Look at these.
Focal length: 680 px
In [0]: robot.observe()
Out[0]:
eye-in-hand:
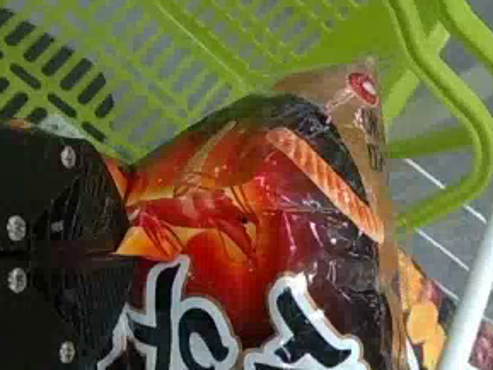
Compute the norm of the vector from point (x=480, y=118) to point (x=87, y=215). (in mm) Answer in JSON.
{"answer_mm": 124}
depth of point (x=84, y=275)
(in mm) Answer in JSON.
{"answer_mm": 163}
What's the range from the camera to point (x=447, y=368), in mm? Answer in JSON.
{"answer_mm": 261}
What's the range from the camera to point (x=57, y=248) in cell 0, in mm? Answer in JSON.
{"answer_mm": 157}
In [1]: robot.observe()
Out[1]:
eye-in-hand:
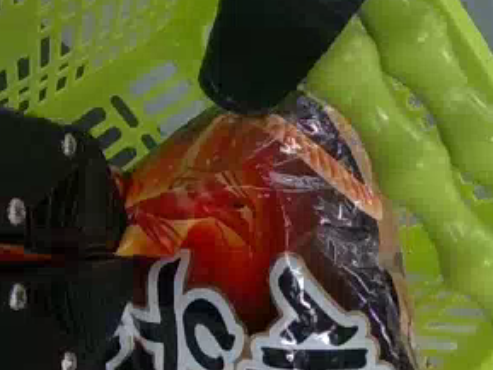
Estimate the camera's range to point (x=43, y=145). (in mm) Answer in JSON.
{"answer_mm": 145}
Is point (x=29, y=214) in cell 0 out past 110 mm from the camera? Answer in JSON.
{"answer": true}
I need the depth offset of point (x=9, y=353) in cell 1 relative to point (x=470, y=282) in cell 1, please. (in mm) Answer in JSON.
{"answer_mm": 23}
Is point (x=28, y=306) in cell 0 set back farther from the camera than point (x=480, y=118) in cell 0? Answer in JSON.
{"answer": false}
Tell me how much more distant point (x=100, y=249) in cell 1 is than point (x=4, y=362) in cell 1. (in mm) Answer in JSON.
{"answer_mm": 35}
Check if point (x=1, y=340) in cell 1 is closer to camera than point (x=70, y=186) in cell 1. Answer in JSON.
{"answer": true}
